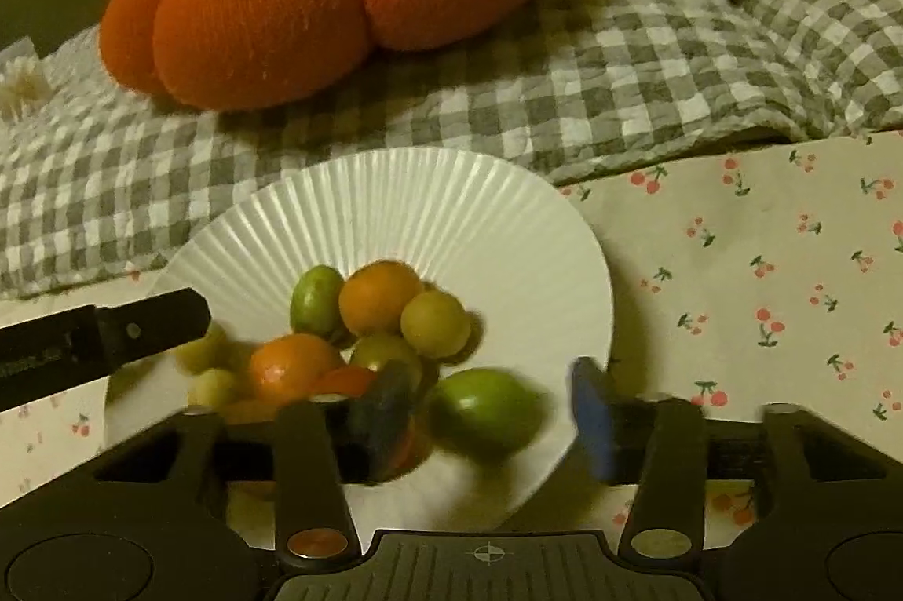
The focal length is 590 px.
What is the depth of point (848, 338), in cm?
20.2
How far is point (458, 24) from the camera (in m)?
0.292
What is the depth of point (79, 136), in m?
0.349
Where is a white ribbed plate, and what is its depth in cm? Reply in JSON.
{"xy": [479, 225], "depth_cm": 25.5}
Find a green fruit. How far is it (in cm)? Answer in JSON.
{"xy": [483, 413], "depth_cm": 17.5}
